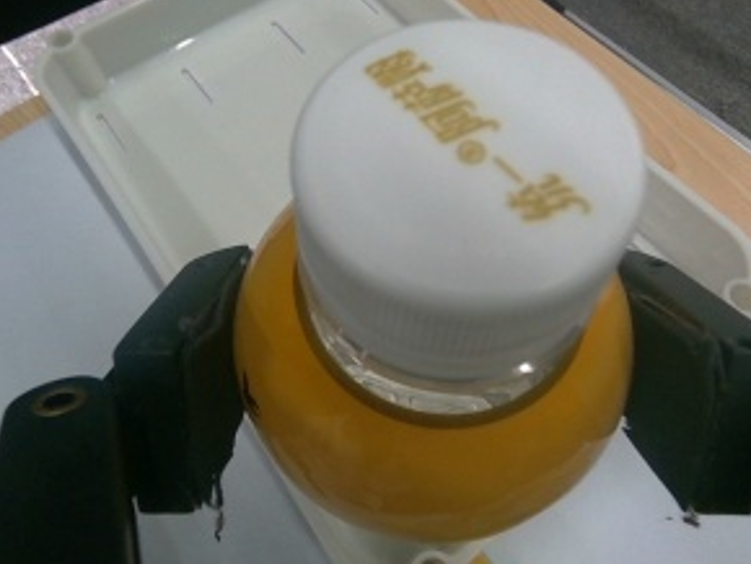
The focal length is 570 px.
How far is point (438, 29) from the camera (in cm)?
6.3
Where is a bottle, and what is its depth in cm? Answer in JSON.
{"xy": [433, 324], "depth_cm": 5.2}
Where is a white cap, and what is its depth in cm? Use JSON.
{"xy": [470, 169], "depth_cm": 5.4}
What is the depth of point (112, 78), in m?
0.33
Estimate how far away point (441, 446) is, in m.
0.07
